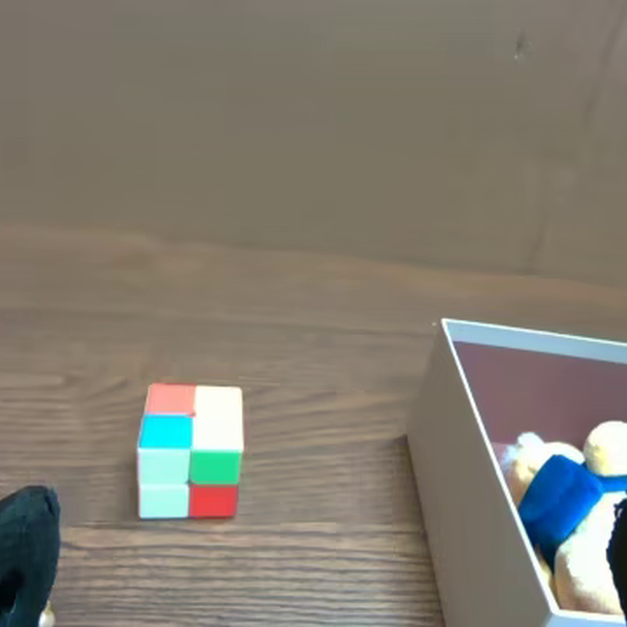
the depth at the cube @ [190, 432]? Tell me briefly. Estimated at 27.7 centimetres.
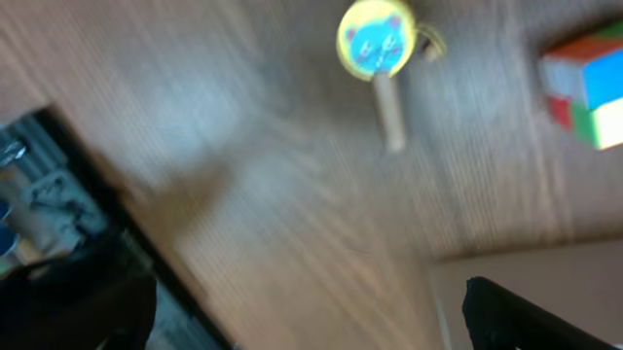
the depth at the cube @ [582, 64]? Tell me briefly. Estimated at 16.2 centimetres.
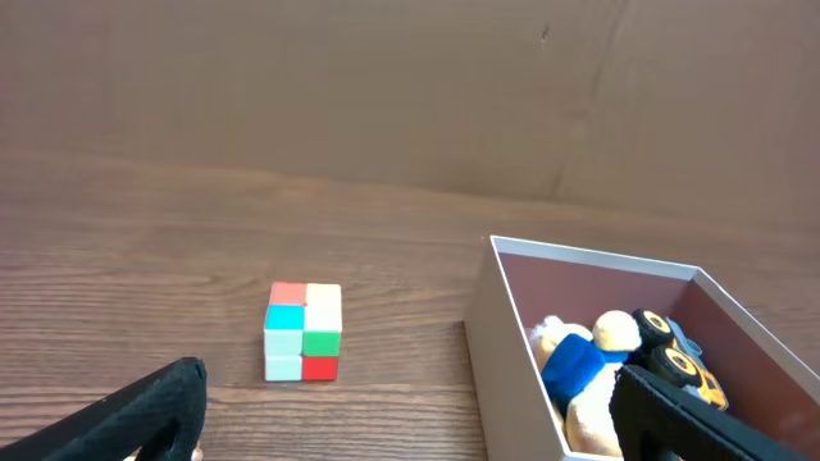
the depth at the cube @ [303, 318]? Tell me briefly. Estimated at 27.7 centimetres.
